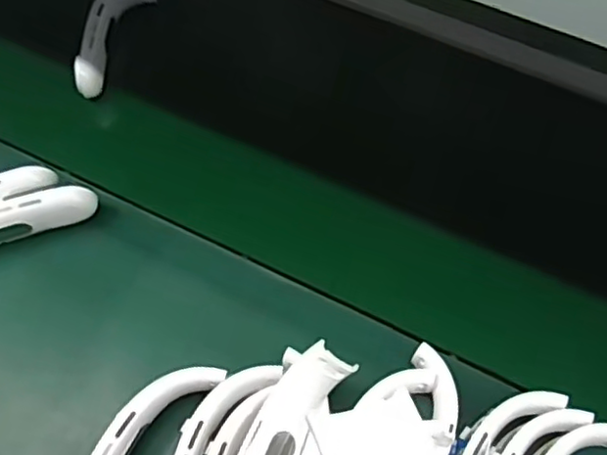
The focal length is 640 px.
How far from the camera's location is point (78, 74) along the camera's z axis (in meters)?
0.808

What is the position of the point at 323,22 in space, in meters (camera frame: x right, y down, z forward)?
(0.032, -0.292, 0.957)

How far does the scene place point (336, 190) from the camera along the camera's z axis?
3.065 feet

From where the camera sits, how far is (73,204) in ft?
2.297

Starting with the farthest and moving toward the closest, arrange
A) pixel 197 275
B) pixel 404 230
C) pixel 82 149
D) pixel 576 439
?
pixel 404 230 > pixel 82 149 > pixel 197 275 > pixel 576 439

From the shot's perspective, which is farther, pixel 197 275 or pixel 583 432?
pixel 197 275

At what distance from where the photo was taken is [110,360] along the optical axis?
663 mm

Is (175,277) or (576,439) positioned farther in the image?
(175,277)

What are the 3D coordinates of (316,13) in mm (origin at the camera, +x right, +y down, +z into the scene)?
(23, -305, 959)

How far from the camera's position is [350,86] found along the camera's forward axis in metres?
0.943

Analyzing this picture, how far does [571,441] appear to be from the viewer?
1.718 feet

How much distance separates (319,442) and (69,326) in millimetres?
315

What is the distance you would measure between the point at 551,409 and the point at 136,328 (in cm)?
41.7

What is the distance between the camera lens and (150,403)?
564 mm

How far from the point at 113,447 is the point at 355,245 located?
472mm

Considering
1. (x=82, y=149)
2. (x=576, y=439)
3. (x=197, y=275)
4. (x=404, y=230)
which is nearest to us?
(x=576, y=439)

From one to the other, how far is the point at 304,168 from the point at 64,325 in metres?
0.417

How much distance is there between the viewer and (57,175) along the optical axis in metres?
0.725

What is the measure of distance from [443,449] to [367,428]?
0.067 m

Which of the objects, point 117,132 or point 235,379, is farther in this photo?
point 117,132

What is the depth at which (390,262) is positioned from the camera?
92.5cm

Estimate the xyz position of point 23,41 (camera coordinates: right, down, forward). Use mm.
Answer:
(-370, -245, 931)

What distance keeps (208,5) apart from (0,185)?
41.4cm
